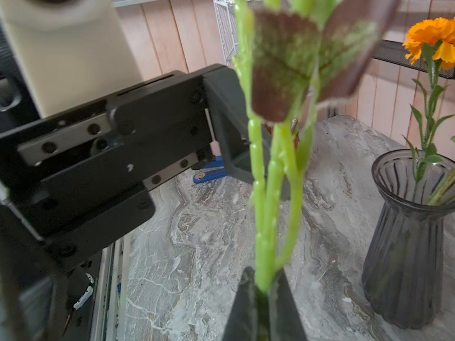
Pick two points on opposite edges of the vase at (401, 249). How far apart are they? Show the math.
Actual size ≈ 19.3 cm
Opposite edges: (382, 316), (423, 177)
Size in pixels = sqrt((423 - 382)^2 + (316 - 177)^2) = 145 px
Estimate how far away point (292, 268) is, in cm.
45.2
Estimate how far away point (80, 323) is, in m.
0.42
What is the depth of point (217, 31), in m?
0.69
